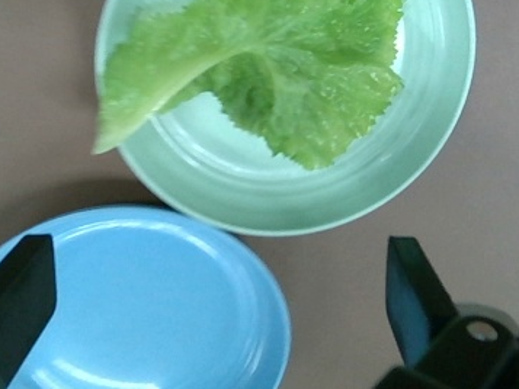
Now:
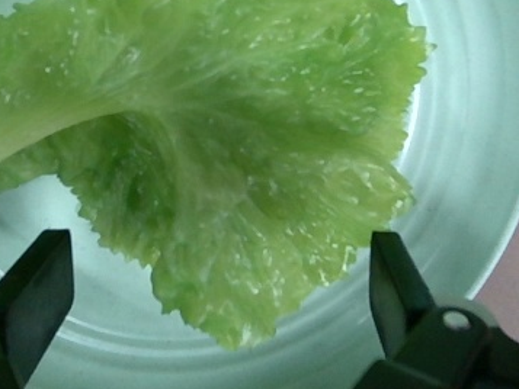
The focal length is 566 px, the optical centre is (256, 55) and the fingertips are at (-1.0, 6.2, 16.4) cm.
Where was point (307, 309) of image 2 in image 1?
[350, 151]
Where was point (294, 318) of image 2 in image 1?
[343, 156]
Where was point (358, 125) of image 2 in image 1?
[369, 48]
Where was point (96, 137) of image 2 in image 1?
[228, 68]
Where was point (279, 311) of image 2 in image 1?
[335, 153]
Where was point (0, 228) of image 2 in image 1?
[183, 122]
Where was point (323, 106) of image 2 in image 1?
[347, 40]
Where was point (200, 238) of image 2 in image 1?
[288, 112]
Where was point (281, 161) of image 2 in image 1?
[326, 71]
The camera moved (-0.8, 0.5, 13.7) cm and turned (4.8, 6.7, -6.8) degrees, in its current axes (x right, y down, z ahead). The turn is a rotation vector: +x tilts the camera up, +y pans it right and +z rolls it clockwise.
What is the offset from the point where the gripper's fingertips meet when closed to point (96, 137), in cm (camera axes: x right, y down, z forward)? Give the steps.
Same point in image 1: (228, 68)
Lens distortion: small
Without the rotation = (228, 68) rotated by (-4.8, -6.7, 6.8) degrees = (157, 109)
Shift in x = 157 - 96 = 61 px
Pixels from centre = 157 - 256 = -99 px
Depth = (focal length * move right - pixels from centre * move ahead) / shift = (566 * (-0.8) - (-99) * 13.7) / 61 = (-452.8 - (-1356.3)) / 61 = 903.5 / 61 = 14.8 cm
Right of the camera = (x - centre x) * depth / focal length = (96 - 256) * 14.8 / 566 = -4.2 cm
Down from the camera = (y - centre y) * depth / focal length = (137 - 55) * 14.8 / 566 = 2.1 cm
Offset = (right, down, depth) - fingertips = (-4.2, 2.1, 14.8) - (-1.0, 6.2, 16.4) = (-3.2, -4.1, -1.6) cm
Between the fingers? no
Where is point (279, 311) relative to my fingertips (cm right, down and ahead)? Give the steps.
Same point in image 1: (335, 153)
Lens distortion: small
Without the rotation = (335, 153) rotated by (-4.8, -6.7, 6.8) degrees = (254, 206)
Shift in y = 206 - 311 = -105 px
Pixels from centre = 206 - 55 = 151 px
Depth = (focal length * move down - pixels from centre * move ahead) / shift = (566 * 0.5 - 151 * 13.7) / (-105) = (283 - 2068.7) / (-105) = -1785.7 / (-105) = 17.0 cm
Right of the camera = (x - centre x) * depth / focal length = (279 - 256) * 17.0 / 566 = 0.7 cm
Down from the camera = (y - centre y) * depth / focal length = (311 - 55) * 17.0 / 566 = 7.7 cm
Offset = (right, down, depth) - fingertips = (0.7, 7.7, 17.0) - (-1.0, 6.2, 16.4) = (1.7, 1.5, 0.6) cm
Between the fingers? maybe
